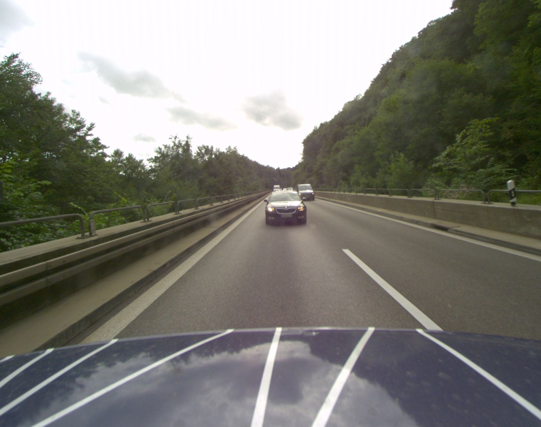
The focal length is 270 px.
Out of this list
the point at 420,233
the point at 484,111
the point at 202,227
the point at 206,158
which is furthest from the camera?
the point at 206,158

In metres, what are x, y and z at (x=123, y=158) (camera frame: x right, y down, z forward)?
(-19.72, -7.40, 37.04)

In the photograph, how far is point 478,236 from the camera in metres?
7.51

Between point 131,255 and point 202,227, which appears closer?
point 131,255

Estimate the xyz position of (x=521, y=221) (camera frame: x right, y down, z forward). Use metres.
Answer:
(6.12, 0.19, 6.48)

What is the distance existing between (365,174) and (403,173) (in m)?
14.6

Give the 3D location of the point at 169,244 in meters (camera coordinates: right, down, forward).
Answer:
(-2.68, 0.79, 7.47)

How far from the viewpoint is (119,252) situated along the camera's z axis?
16.3 ft

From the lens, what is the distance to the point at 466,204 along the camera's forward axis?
351 inches

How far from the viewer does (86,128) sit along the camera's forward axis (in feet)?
53.8

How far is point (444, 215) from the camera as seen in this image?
9.60 m

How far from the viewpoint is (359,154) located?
43.3 metres

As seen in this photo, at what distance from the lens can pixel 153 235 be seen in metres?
6.28

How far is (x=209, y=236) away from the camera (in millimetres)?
9259

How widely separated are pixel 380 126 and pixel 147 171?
104 ft

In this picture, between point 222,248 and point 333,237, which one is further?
point 333,237

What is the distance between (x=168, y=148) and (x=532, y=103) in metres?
37.3

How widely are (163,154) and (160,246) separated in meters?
36.4

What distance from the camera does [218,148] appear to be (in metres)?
42.7

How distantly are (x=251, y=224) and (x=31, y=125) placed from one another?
13.6 metres

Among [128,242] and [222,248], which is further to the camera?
[222,248]

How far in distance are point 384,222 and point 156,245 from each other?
30.4 ft

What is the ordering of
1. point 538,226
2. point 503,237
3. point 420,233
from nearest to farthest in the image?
point 538,226 < point 503,237 < point 420,233
